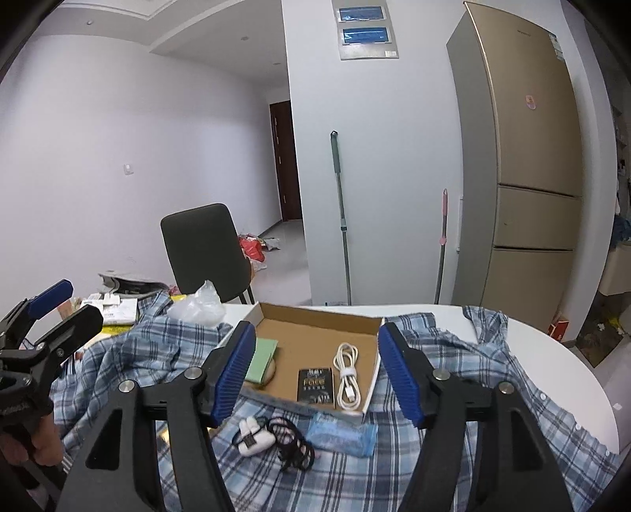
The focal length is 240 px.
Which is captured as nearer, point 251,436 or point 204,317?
point 251,436

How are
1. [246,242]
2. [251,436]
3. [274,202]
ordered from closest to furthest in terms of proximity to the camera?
[251,436] < [246,242] < [274,202]

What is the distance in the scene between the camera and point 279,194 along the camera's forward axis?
13.708ft

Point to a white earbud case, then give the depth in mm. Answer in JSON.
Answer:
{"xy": [254, 435], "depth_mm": 219}

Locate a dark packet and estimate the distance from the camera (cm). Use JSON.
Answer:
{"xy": [316, 384], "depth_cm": 29.8}

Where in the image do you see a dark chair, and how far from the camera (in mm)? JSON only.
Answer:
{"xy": [205, 248], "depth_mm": 1066}

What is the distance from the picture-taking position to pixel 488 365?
0.240 meters

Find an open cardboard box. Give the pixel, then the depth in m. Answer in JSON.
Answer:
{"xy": [316, 327], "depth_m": 0.437}

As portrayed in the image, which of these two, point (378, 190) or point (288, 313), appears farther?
point (378, 190)

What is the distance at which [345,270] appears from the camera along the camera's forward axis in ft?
4.941

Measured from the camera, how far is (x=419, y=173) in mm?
1175

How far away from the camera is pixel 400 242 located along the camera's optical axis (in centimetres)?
135.9

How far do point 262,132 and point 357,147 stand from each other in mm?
2876

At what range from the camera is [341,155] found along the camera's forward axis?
1.246m

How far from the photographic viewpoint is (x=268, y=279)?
2.344m

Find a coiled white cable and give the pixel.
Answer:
[347, 374]

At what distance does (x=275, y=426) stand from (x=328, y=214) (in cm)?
126.5

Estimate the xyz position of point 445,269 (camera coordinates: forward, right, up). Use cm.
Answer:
(134.8, 81.3, -4.0)

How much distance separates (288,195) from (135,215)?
2.937 m

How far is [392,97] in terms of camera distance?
3.396 feet

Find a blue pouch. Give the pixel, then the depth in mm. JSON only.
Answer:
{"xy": [341, 435], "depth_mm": 217}

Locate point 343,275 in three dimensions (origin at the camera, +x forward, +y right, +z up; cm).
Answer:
(153.8, 18.8, -8.2)

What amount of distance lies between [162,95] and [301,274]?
88.39 inches
